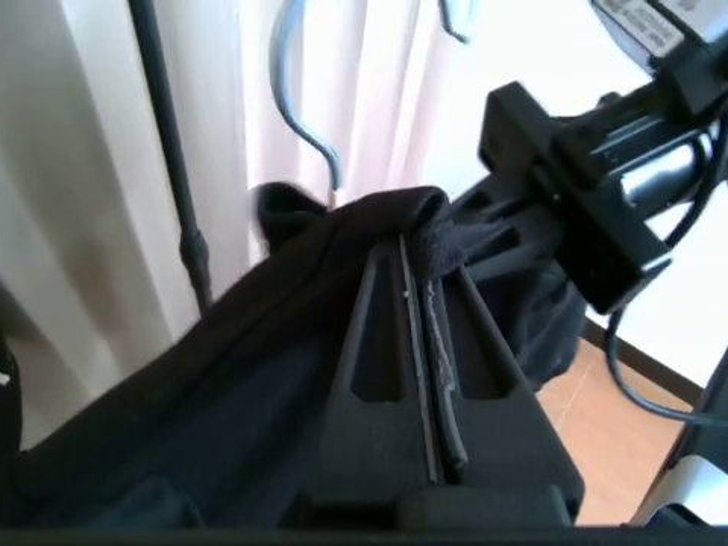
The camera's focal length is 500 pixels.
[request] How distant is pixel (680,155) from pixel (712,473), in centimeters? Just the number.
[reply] 29.1
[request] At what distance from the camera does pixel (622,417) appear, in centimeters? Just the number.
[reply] 146.3
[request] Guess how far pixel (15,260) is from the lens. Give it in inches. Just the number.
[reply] 28.1
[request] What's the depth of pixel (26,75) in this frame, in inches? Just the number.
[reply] 22.8
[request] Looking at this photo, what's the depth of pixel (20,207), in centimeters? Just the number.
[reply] 68.7
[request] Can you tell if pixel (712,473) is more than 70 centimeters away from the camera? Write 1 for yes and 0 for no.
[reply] 0
